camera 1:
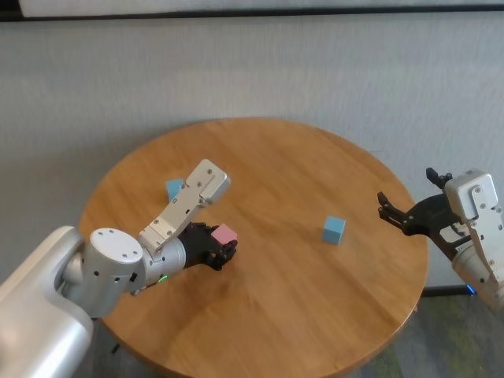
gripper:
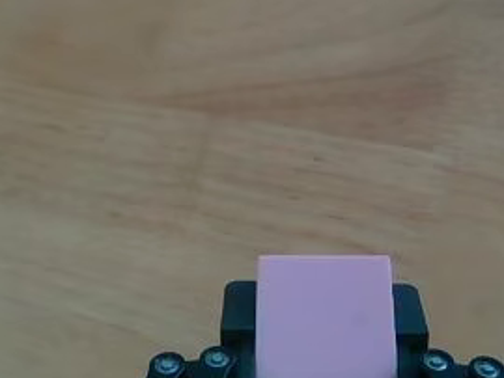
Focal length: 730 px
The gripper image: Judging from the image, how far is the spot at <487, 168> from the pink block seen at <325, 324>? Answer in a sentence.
The pink block seen at <325, 324> lies at a distance from the spot at <487, 168> of about 9.3 centimeters.
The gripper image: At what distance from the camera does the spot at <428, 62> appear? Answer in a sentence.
From where the picture was taken, the spot at <428, 62> is about 24.2 centimeters away.
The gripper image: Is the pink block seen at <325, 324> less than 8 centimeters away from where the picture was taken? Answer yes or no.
No
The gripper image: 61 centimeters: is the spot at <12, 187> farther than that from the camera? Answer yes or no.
No
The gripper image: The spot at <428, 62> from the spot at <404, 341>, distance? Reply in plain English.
Straight-line distance, the spot at <428, 62> to the spot at <404, 341>: 11.6 centimeters.
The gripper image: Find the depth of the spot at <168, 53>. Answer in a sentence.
The spot at <168, 53> lies at roughly 26.5 centimeters from the camera.
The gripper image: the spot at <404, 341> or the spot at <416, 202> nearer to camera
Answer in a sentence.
Of the spot at <404, 341> and the spot at <416, 202>, the one in front from the camera's view is the spot at <404, 341>.
